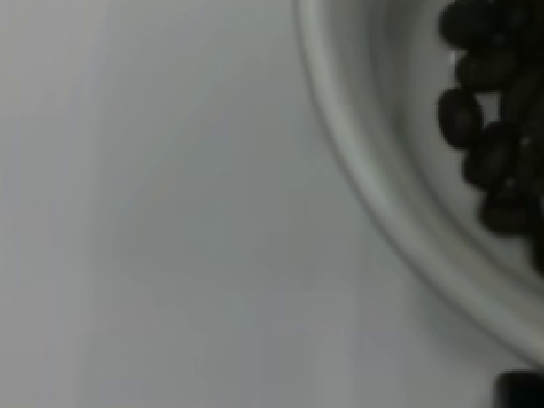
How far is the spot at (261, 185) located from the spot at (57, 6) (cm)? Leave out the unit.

5.7

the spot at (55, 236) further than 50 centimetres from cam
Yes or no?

no

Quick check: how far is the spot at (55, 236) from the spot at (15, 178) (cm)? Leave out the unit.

1.5

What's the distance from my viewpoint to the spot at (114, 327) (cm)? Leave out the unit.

22.1

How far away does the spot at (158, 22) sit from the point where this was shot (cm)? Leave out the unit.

21.9

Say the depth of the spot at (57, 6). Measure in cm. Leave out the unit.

22.6

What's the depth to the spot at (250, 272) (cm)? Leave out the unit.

21.2

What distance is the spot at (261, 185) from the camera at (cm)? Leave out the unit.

21.2

